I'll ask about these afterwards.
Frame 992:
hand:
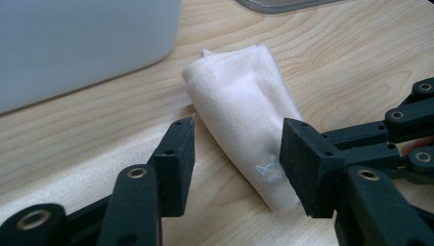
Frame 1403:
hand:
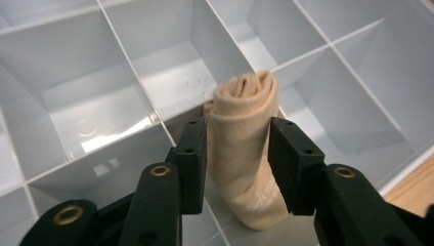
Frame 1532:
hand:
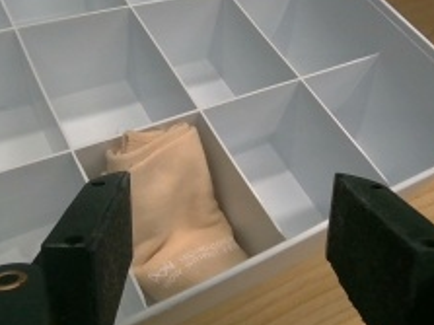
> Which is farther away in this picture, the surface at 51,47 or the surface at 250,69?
surface at 250,69
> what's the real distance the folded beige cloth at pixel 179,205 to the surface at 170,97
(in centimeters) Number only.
6.4
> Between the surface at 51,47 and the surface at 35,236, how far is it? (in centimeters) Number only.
10.0
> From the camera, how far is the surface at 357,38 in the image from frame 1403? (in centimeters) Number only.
16.5
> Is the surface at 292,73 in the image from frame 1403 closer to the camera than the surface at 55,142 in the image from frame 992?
no
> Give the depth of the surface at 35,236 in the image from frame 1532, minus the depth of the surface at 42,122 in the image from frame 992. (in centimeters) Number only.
8.4
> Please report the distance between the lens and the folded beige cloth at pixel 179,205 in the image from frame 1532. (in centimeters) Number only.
18.6
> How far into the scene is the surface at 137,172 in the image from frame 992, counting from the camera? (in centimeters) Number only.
6.7
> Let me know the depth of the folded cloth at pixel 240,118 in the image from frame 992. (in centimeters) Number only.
9.9
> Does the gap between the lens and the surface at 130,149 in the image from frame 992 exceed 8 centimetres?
yes
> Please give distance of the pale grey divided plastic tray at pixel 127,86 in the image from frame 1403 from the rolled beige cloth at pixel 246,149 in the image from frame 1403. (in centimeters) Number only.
11.7
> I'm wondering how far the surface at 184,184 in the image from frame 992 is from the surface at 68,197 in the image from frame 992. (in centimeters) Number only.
6.2
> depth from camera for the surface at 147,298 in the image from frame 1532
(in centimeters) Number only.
17.7
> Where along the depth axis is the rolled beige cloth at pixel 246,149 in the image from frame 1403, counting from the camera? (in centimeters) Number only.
9.7
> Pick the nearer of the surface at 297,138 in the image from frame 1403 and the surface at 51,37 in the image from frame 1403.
surface at 297,138 in the image from frame 1403
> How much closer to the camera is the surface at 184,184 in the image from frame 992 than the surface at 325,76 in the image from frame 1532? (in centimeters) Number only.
15.6
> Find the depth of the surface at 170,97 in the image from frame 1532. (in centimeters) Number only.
22.2
